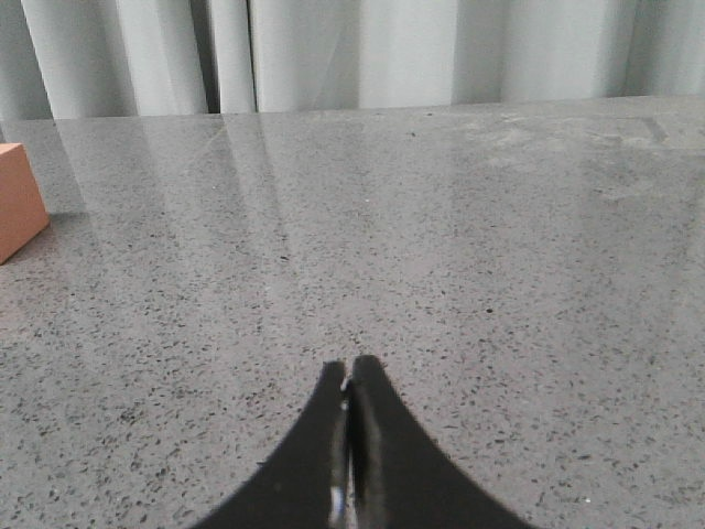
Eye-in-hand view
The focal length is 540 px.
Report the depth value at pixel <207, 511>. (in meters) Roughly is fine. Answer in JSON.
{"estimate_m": 0.18}

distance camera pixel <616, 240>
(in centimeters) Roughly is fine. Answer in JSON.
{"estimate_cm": 32}

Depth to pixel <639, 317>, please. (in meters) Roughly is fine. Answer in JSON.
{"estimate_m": 0.25}

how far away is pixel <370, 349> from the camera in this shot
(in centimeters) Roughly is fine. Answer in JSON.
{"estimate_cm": 24}

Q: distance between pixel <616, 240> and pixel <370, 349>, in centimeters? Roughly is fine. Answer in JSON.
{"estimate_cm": 17}

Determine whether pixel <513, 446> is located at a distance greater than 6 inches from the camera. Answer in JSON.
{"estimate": true}

